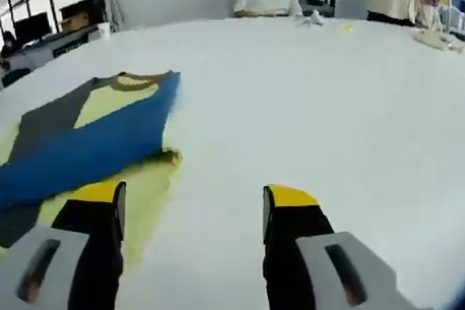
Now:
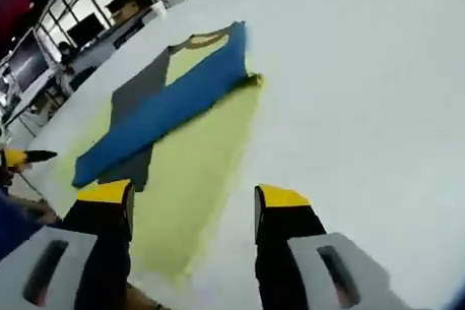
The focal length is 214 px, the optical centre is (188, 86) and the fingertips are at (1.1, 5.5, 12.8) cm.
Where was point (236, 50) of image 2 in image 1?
[160, 107]
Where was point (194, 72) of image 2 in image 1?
[107, 122]
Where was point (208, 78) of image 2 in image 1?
[120, 137]
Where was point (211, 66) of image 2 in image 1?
[127, 121]
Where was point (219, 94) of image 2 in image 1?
[128, 162]
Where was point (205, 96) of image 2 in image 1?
[112, 159]
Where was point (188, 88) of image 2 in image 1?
[96, 142]
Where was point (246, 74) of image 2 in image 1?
[160, 148]
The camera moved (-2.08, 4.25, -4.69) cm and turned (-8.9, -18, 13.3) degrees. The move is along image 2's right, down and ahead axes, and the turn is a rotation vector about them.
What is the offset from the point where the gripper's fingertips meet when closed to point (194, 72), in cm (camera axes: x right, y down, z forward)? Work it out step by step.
Match in image 1: (107, 122)
Lens distortion: too large to triangulate
Depth by eye ≈ 35.8 cm
Right of the camera = (x − centre x) × depth ÷ focal length = (194 − 188) × 35.8 ÷ 214 = 1.0 cm
Down from the camera = (y − centre y) × depth ÷ focal length = (72 − 86) × 35.8 ÷ 214 = -2.3 cm
Offset = (right, down, depth) − fingertips = (1.0, -2.3, 35.8) − (1.1, 5.5, 12.8) = (-0.1, -7.8, 23.0) cm
Between the fingers? no
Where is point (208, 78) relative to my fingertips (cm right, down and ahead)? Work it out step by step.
Match in image 1: (120, 137)
Lens distortion: too large to triangulate
Depth by eye ≈ 31.3 cm
Right of the camera = (x − centre x) × depth ÷ focal length = (208 − 188) × 31.3 ÷ 214 = 2.9 cm
Down from the camera = (y − centre y) × depth ÷ focal length = (78 − 86) × 31.3 ÷ 214 = -1.2 cm
Offset = (right, down, depth) − fingertips = (2.9, -1.2, 31.3) − (1.1, 5.5, 12.8) = (1.8, -6.7, 18.5) cm
Between the fingers? no
